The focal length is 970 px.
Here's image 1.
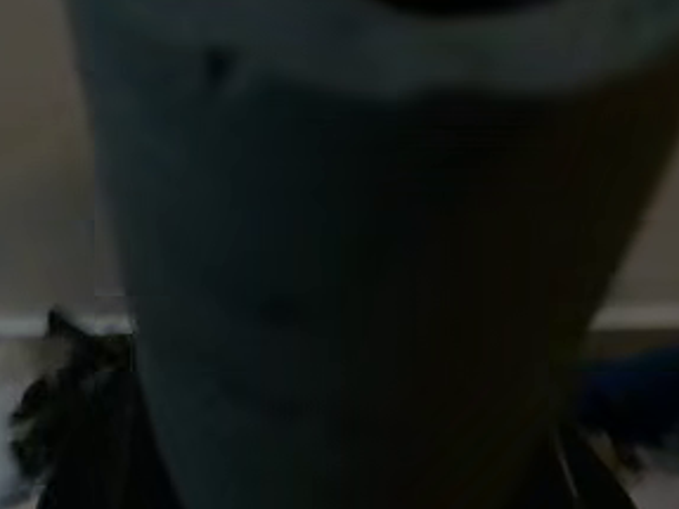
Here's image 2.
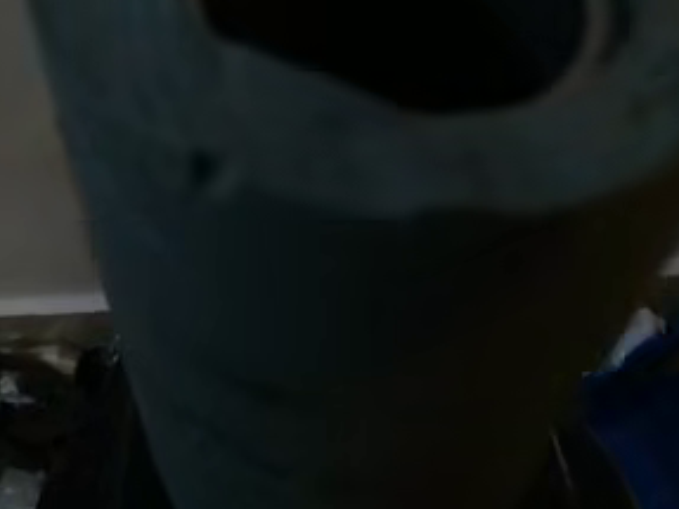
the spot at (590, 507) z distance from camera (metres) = 0.072
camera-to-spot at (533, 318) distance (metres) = 0.050
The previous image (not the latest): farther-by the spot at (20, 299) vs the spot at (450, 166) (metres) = 0.706
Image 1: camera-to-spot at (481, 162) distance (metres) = 0.044
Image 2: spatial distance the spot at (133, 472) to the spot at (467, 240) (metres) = 0.035
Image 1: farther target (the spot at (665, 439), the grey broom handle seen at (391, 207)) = spot at (665, 439)
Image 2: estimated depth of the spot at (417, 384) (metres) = 0.051
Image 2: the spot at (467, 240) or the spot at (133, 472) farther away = spot at (133, 472)
